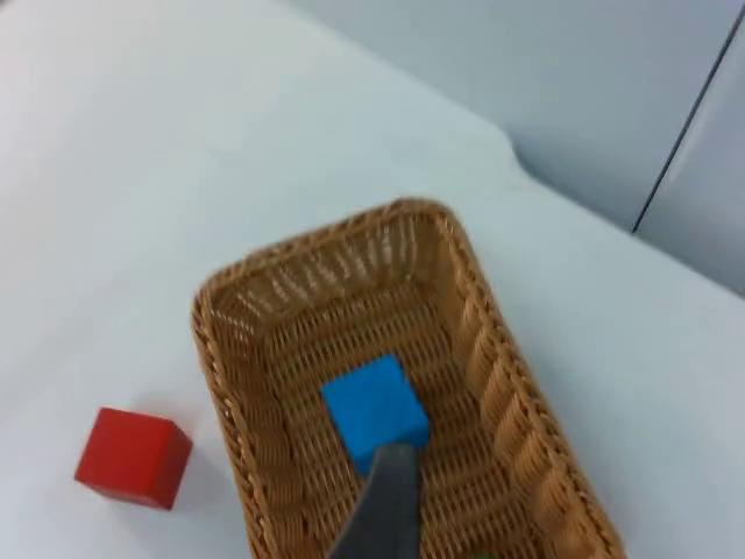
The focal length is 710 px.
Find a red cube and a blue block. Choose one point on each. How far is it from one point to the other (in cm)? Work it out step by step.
Red cube: pixel (135, 454), depth ≈ 43.6 cm
Blue block: pixel (376, 410), depth ≈ 41.8 cm
Offset in the image plane ≈ 15.0 cm
Depth offset = 43.6 - 41.8 = 1.8 cm
Total distance = √(offset in the image plane² + depth offset²) = √(15.0² + 1.8²) = 15.1 cm
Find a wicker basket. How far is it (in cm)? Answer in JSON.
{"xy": [381, 282], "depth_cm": 51.7}
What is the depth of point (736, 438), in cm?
47.0
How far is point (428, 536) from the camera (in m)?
0.44
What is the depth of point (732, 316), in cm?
51.0
